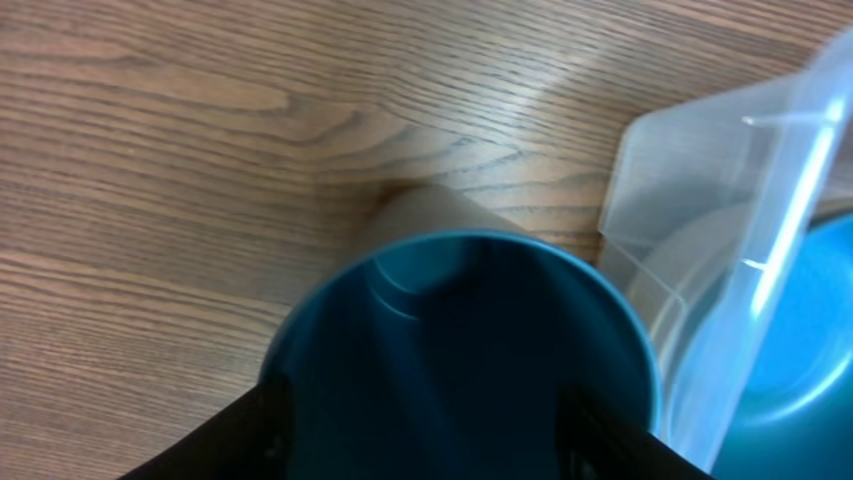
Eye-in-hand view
TCP delta to the blue bowl located at (789, 439) - 20.7 centimetres right, then 13.7 centimetres down, then 10.0 centimetres forward.
TCP to the container located at (729, 152) along tool axis - 16.1 centimetres.
wrist cam up-down from the gripper axis to the container located at (729, 152) - 1.3 centimetres up.
lateral correction for the container located at (729, 152) - Right.
